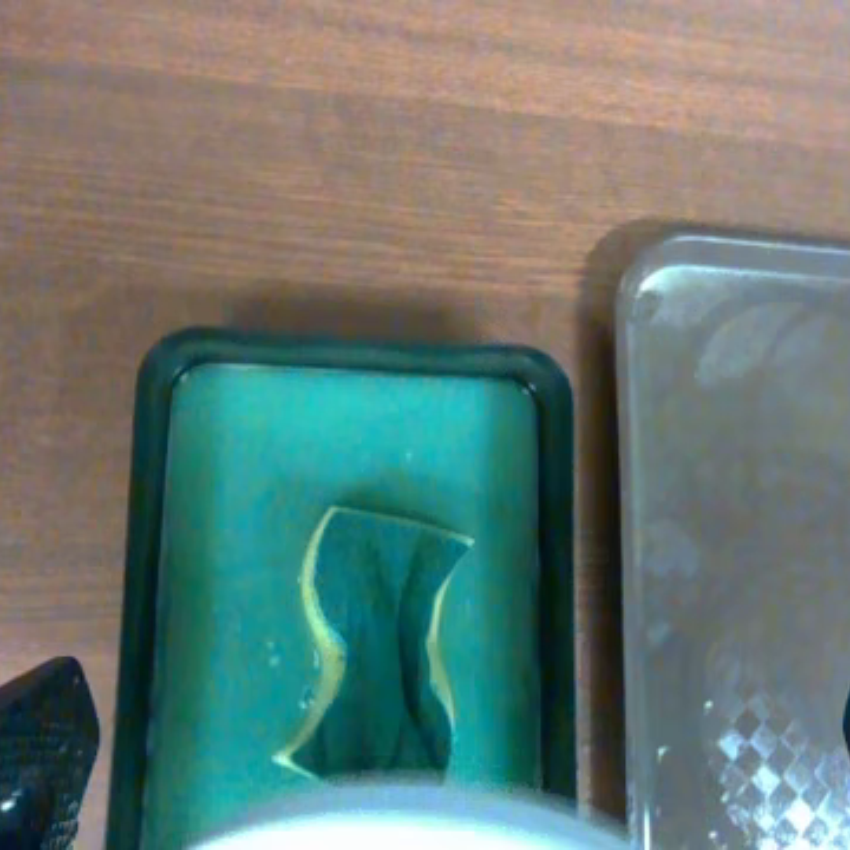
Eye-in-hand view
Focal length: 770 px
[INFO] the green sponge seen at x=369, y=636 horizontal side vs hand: left
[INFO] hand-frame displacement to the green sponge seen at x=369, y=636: left: 4.6 cm, down: 15.3 cm, forward: 18.5 cm
